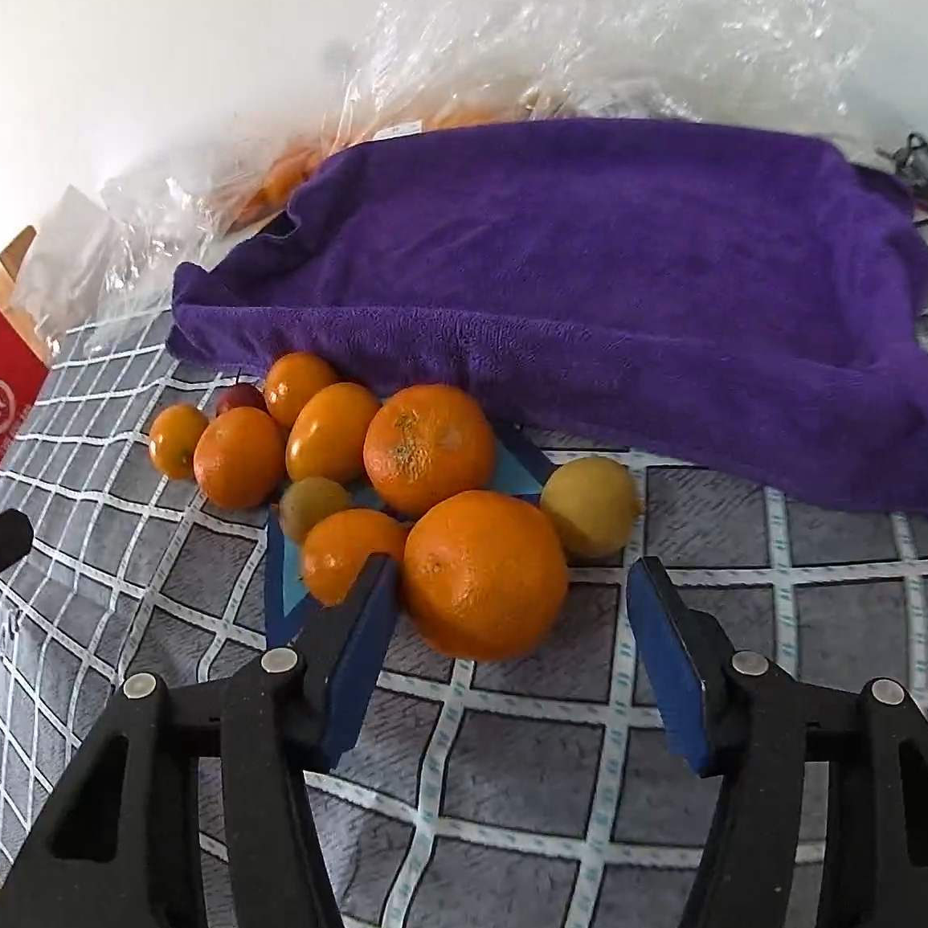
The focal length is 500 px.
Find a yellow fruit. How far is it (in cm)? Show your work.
Position in the image: (590, 500)
Edge pixels: (568, 462), (619, 549)
Size in the image = sqrt((619 - 568)^2 + (549 - 462)^2) = 101 px
Actual size ≈ 2.7 cm
Depth = focal length * actual size / size in the image = 500 * 2.7 / 101 = 13.4 cm
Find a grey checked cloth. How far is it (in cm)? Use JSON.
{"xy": [523, 797], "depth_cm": 9.6}
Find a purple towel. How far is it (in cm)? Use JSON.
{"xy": [714, 296], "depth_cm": 18.3}
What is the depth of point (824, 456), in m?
0.119
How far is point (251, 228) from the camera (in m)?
0.368
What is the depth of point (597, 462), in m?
0.130
